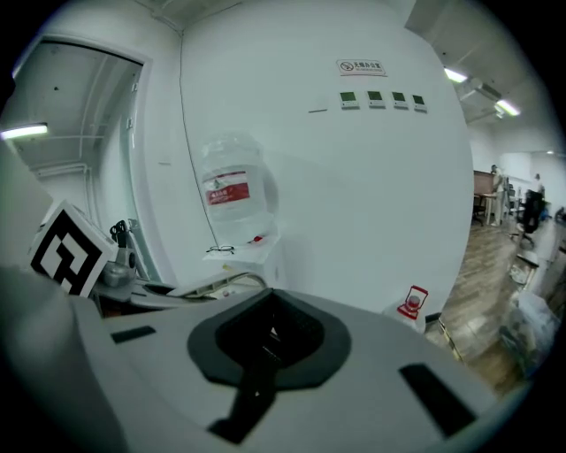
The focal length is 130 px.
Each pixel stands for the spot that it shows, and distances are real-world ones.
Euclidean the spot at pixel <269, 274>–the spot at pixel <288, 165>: 17.8 inches
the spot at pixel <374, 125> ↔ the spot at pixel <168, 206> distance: 45.9 inches
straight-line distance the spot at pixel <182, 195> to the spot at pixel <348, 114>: 39.0 inches
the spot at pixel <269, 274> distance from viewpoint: 18.6 inches
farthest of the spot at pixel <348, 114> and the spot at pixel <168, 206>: the spot at pixel <168, 206>
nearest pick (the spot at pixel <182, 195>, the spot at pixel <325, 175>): the spot at pixel <325, 175>
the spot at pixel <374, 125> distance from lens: 15.9 inches
